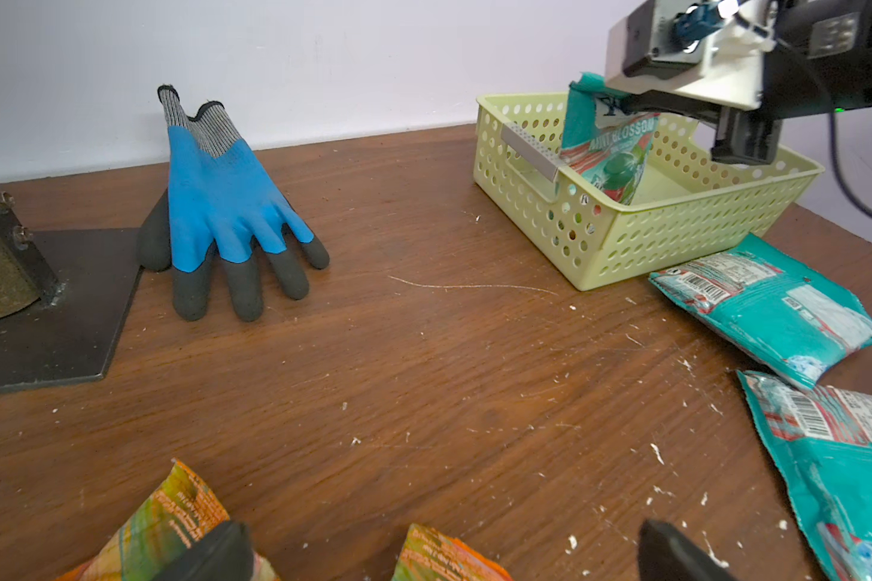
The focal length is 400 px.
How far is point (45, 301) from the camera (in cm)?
26.1
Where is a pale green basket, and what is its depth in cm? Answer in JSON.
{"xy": [699, 203], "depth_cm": 32.8}
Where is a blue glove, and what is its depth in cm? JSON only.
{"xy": [224, 208], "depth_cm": 32.0}
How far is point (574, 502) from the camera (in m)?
0.223
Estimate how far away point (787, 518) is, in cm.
23.5
